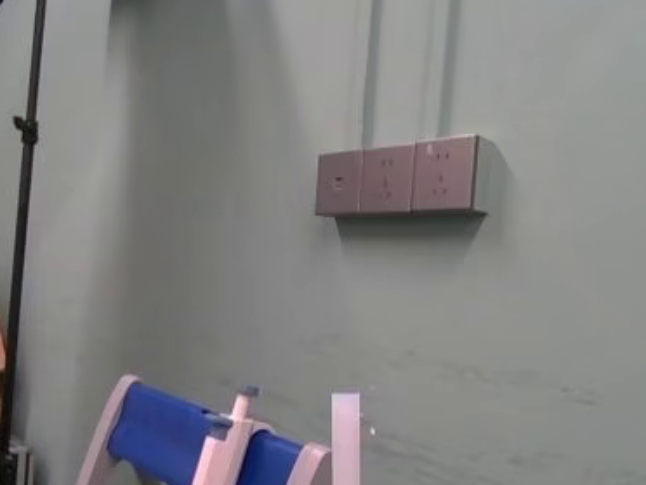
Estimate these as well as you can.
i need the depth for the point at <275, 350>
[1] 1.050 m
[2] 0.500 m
[1] 1.050 m

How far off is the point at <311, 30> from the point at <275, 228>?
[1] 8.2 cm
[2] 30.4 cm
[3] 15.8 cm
[2] 30.4 cm

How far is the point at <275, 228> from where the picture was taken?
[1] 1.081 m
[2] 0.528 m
[1] 1.081 m

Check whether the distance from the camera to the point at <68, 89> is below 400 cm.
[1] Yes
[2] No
[1] Yes

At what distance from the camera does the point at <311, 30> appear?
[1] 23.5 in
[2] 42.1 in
[2] 42.1 in

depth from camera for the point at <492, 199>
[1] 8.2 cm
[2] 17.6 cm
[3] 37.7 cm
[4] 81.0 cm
[4] 81.0 cm

